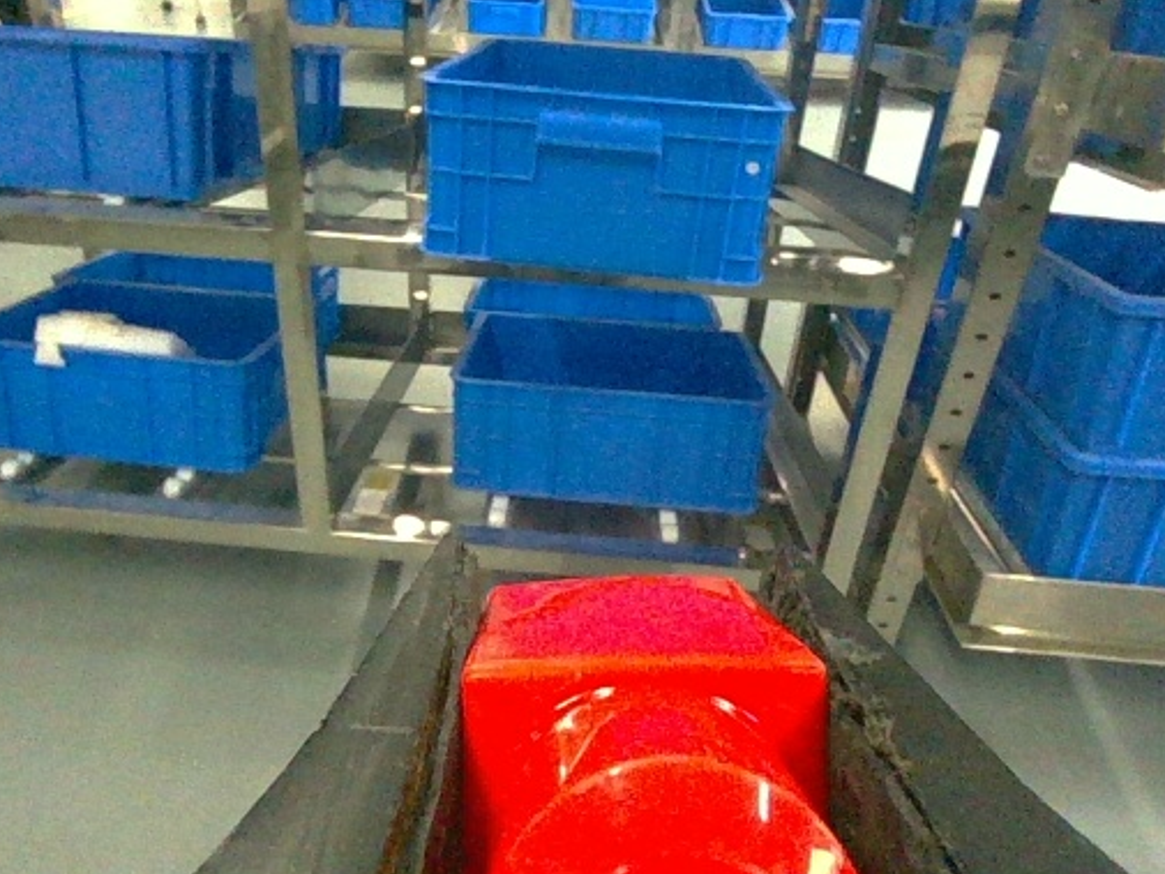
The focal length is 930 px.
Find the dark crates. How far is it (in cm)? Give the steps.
Location: (598, 160)
Edges: (426, 143), (773, 176)
Apparent size = √((773 - 426)² + (176 - 143)²) = 349 px
Real size ≈ 30.4 cm
Distance = focal length · real size / apparent size = 930 · 30.4 / 349 = 81.0 cm
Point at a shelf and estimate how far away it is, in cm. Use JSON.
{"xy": [275, 229], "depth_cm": 94.8}
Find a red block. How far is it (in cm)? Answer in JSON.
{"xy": [637, 713], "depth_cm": 7.3}
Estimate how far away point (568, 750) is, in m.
0.071
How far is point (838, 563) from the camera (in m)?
1.112
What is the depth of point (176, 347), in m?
1.268
